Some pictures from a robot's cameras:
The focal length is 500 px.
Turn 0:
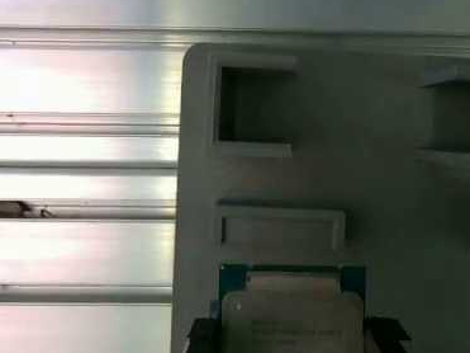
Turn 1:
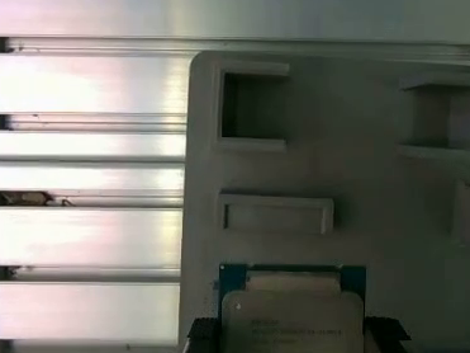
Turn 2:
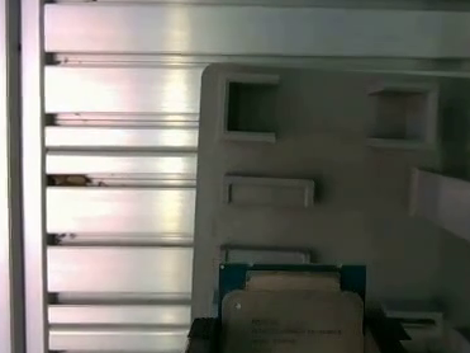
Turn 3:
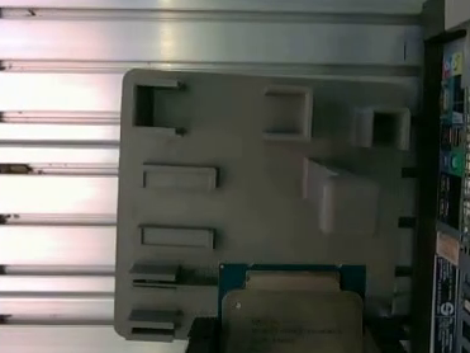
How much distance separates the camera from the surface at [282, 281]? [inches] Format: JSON {"answer_in": 6.1}
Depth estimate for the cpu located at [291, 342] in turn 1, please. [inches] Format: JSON {"answer_in": 6.0}
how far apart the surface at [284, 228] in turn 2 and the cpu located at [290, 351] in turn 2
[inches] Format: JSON {"answer_in": 7.0}
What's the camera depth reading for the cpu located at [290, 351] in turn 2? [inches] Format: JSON {"answer_in": 6.0}
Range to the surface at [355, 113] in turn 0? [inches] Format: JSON {"answer_in": 8.8}
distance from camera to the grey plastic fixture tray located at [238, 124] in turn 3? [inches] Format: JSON {"answer_in": 15.0}
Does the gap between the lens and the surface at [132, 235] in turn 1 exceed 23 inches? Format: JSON {"answer": false}
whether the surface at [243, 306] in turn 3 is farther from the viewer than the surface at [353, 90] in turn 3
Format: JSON {"answer": false}
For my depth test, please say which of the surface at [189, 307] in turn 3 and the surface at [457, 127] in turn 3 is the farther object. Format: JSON {"answer": "surface at [189, 307] in turn 3"}
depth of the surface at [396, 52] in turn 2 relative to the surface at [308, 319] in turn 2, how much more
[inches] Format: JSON {"answer_in": 6.7}
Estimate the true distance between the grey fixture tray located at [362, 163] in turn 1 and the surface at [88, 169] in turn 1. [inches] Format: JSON {"answer_in": 5.6}
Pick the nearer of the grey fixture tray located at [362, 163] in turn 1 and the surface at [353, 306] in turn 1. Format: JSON {"answer": "surface at [353, 306] in turn 1"}
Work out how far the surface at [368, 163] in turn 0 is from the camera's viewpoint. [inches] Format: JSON {"answer_in": 8.9}
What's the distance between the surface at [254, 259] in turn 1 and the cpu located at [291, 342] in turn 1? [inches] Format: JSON {"answer_in": 4.3}
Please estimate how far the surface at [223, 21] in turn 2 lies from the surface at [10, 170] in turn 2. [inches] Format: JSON {"answer_in": 6.7}
